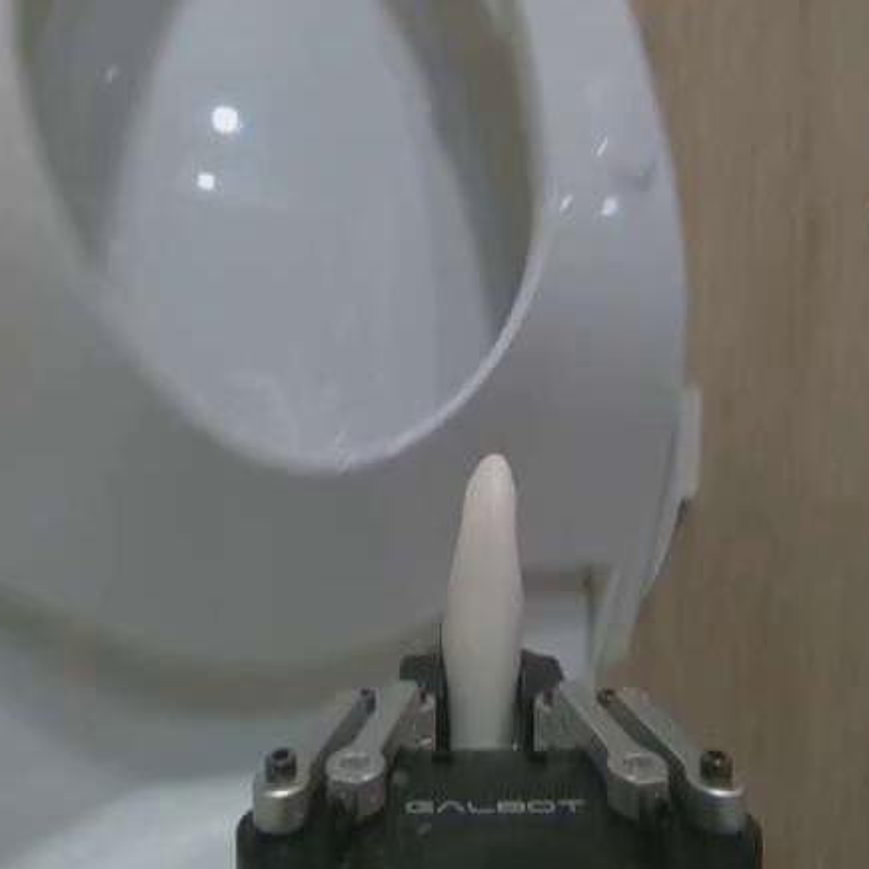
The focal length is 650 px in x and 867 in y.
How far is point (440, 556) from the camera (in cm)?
27.0
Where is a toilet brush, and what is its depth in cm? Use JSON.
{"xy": [488, 584], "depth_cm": 17.7}
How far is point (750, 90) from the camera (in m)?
0.629
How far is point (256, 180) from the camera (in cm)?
31.4
